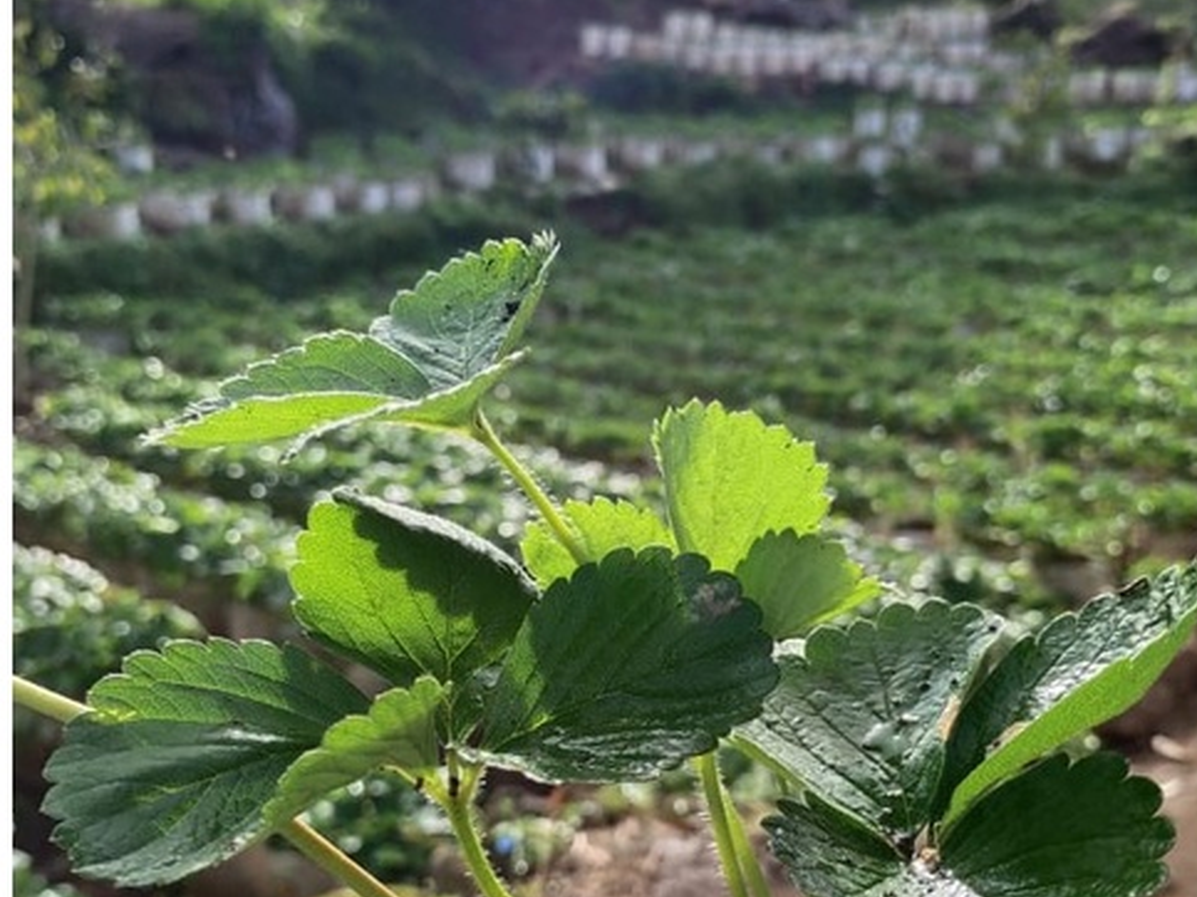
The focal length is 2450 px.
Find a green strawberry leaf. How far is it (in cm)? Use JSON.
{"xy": [992, 866], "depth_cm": 44.0}
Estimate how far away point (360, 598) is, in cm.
45.7
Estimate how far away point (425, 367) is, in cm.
46.8
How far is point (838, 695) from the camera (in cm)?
46.0
